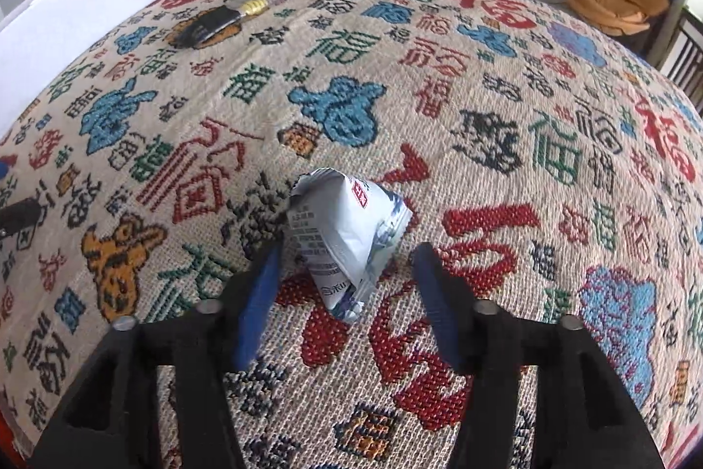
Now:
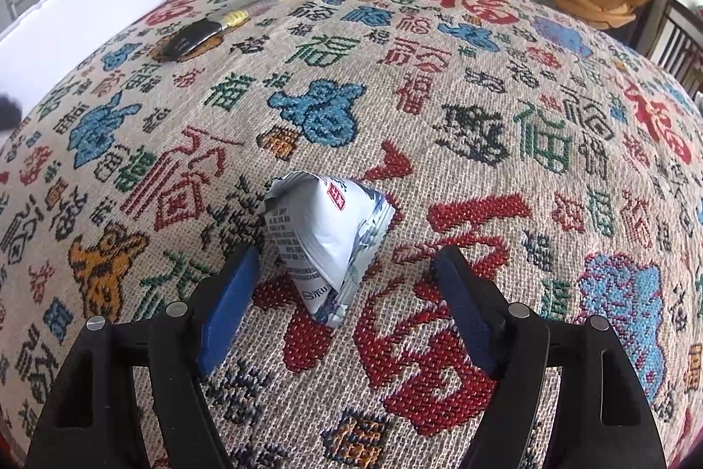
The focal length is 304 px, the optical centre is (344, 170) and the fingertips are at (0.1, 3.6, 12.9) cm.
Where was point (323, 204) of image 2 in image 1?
[347, 202]
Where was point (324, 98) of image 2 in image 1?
[345, 96]
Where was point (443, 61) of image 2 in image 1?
[462, 64]
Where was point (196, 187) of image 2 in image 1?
[216, 181]
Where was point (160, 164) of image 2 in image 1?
[177, 154]
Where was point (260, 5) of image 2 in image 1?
out of view
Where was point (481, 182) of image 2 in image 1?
[494, 190]
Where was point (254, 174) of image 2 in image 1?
[275, 170]
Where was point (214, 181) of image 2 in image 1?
[234, 176]
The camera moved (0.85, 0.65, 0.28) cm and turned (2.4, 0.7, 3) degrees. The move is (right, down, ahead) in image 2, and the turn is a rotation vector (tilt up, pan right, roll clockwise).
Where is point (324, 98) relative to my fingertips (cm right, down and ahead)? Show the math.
Match in image 1: (345, 96)
Lens distortion: small
Corrected for the turn = (345, 96) rotated by (-2.4, -0.7, -3) degrees = (338, 109)
Parallax in x = 338 − 324 = 14 px
Pixels from centre = 338 − 344 = -6 px
Depth = (focal length × move right − pixels from centre × move ahead) / parallax = (304 × 0.85 − (-6) × 0.28) / 14 = (258.4 − (-1.68)) / 14 = 260.08 / 14 = 18.6 cm
Right of the camera = (x − centre x) × depth / focal length = (324 − 344) × 18.6 / 304 = -1.2 cm
Down from the camera = (y − centre y) × depth / focal length = (98 − 170) × 18.6 / 304 = -4.4 cm
From the fingertips = (right, down, depth) − fingertips = (-1.2, -4.4, 18.6) − (0.1, 3.6, 12.9) = (-1.3, -8.0, 5.7) cm
If I closed now, would that point be between the fingertips? no
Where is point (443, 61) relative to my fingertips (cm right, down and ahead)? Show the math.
Match in image 1: (462, 64)
Lens distortion: too large to triangulate
Depth ≈ 21.7 cm
Right of the camera ≈ 7.8 cm
Down from the camera ≈ -8.5 cm
From the fingertips = (right, down, depth) − fingertips = (7.8, -8.5, 21.7) − (0.1, 3.6, 12.9) = (7.7, -12.1, 8.8) cm
If I closed now, would that point be between the fingertips? no
